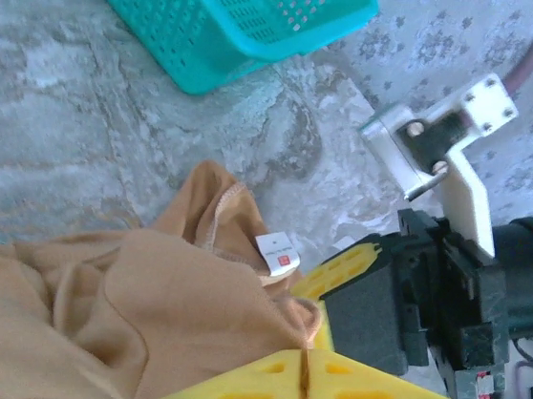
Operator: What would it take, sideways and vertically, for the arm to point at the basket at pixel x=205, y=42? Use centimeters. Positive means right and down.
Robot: [-7.0, -7.8]
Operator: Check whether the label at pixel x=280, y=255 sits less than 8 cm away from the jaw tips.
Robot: No
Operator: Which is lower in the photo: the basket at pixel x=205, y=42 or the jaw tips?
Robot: The jaw tips
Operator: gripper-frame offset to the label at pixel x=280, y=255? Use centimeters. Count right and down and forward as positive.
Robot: [-1.7, 6.6, 17.4]
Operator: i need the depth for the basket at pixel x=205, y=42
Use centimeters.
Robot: 26.4
